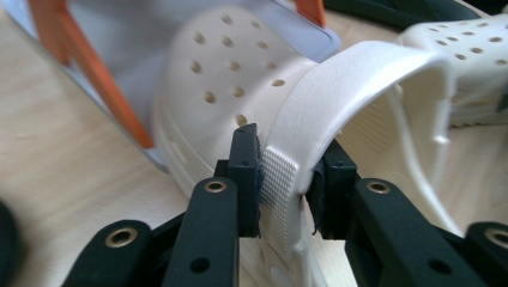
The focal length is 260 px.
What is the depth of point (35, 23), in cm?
18.5
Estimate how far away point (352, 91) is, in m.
0.09
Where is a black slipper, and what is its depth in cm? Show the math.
Pixel: (399, 13)
Edges: (352, 14), (477, 14)
Span in the image = 477 - 352 = 125 px
Actual span ≈ 16.1 cm
Distance from the camera = focal length · actual span / span in the image = 260 · 16.1 / 125 = 33.5 cm
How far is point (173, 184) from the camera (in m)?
0.18
